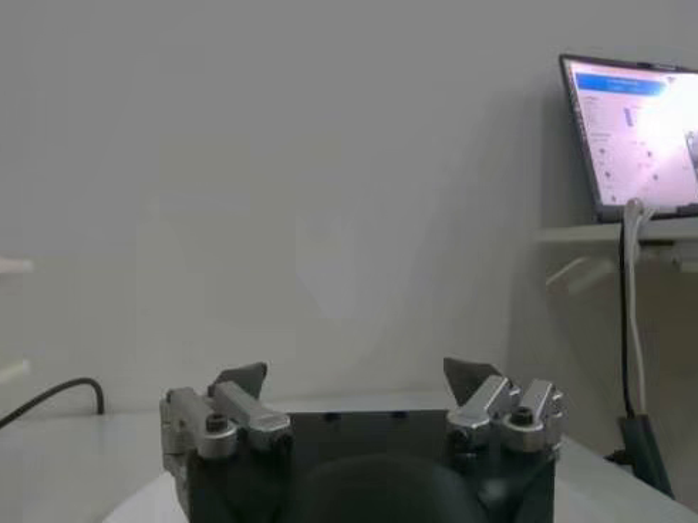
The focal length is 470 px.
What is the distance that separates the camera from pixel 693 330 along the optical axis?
70.2cm

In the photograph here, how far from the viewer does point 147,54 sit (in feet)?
1.873

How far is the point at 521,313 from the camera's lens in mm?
683

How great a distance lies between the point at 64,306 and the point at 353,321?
1.173ft

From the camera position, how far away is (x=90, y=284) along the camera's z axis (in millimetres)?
562

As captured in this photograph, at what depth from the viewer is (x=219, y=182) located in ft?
1.946

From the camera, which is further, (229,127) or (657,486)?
(229,127)

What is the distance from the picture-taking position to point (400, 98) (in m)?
0.643

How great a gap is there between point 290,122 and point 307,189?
89mm

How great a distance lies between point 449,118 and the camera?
0.659 metres

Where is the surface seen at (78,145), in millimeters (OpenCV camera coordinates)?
(-324, -139, 558)

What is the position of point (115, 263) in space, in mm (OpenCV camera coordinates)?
(-285, 3, 568)

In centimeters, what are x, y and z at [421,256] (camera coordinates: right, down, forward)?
(10.1, -0.7, 65.2)

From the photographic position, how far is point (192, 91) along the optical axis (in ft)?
1.915

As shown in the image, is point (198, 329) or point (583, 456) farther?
point (198, 329)

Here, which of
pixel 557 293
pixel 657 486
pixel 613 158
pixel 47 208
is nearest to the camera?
pixel 657 486

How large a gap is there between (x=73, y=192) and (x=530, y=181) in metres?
0.612

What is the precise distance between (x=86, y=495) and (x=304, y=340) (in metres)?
0.304

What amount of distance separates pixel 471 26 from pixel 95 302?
0.620 m

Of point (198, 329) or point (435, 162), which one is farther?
point (435, 162)

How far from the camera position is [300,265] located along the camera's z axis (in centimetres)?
61.7

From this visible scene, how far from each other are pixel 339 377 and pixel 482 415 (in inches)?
19.21

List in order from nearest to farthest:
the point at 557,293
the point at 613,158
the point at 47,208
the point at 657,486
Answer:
the point at 657,486 < the point at 47,208 < the point at 613,158 < the point at 557,293
